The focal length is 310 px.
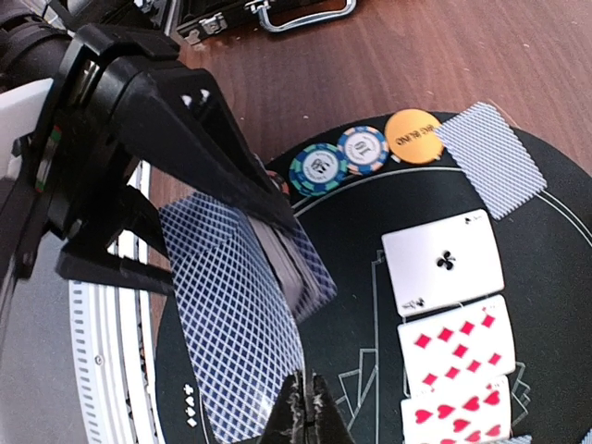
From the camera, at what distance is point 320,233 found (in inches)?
9.45

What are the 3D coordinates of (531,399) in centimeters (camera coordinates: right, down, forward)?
(18.2, 14.1, 17.2)

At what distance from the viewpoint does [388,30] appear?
0.270m

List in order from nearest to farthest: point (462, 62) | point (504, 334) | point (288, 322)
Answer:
1. point (288, 322)
2. point (504, 334)
3. point (462, 62)

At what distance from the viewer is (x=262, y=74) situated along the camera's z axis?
28.9cm

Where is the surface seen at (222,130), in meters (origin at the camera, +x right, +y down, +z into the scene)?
(-0.033, -0.038, 0.127)

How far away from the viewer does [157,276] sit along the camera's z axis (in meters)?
0.127

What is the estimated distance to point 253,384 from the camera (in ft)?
0.337

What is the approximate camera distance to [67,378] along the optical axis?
0.267 meters

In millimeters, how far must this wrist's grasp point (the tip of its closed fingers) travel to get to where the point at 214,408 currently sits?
39

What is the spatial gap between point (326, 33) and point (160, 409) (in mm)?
404

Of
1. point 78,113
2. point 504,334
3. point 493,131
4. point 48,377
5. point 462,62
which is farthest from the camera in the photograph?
point 48,377

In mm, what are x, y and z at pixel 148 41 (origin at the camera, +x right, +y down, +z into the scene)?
(-56, -66, 93)

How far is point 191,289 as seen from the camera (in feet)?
0.411

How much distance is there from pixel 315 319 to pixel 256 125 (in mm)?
176

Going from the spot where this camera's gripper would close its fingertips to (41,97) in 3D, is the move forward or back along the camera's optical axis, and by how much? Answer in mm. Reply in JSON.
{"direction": "back", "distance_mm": 20}

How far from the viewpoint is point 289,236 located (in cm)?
12.6

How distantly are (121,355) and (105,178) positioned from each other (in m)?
0.222

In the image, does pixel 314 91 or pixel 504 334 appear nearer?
pixel 504 334

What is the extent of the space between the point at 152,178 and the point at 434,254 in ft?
0.885

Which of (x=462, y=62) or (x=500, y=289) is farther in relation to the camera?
(x=462, y=62)

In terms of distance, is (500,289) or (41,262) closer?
(500,289)

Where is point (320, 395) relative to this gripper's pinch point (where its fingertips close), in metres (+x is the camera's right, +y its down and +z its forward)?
(0.004, -0.007, -0.016)

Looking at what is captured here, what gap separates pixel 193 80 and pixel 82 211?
0.074 metres

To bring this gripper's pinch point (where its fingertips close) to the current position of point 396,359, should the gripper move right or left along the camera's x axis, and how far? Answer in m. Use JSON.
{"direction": "right", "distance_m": 0.068}

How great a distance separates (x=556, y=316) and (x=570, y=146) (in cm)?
15.1

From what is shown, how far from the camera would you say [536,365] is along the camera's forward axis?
0.178 metres
